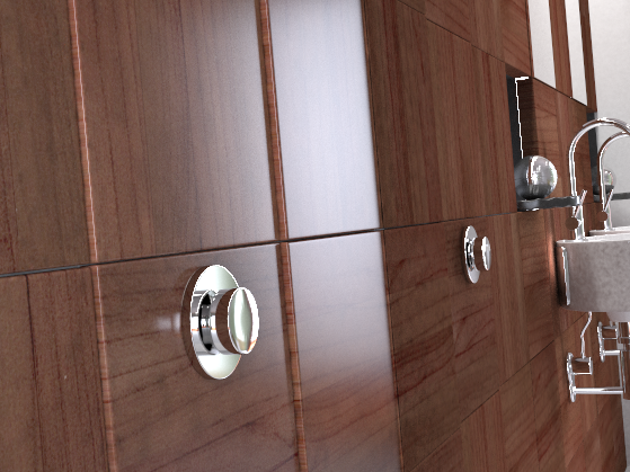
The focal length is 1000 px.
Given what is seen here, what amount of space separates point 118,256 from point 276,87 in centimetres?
33

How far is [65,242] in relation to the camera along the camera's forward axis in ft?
2.24

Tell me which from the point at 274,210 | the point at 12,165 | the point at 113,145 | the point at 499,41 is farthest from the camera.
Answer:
the point at 499,41

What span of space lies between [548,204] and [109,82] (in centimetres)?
63

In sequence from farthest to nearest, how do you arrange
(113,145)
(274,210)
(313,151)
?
(313,151) > (274,210) > (113,145)

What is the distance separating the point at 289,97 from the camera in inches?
40.5

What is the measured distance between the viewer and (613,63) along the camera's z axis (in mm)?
1154

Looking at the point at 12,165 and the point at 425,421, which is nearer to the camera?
the point at 12,165

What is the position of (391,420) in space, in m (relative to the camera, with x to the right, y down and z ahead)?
(0.10, 0.23, 1.25)

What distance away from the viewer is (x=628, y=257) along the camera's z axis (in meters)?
1.16

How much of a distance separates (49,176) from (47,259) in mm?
57

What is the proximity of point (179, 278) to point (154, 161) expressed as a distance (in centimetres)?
10

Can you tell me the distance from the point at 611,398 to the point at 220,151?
0.58 metres

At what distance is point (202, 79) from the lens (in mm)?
873

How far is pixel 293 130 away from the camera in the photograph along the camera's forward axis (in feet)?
3.39

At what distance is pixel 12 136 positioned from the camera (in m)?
0.64

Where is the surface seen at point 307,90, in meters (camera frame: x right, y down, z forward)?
(-0.01, -0.16, 1.07)

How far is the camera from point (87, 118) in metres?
0.71

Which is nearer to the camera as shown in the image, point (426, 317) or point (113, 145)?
point (113, 145)

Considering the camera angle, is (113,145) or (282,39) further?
(282,39)

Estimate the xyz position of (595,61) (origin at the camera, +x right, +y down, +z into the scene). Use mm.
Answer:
(324, -202, 1162)

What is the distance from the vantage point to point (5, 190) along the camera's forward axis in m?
0.63

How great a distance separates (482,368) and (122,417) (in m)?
0.61
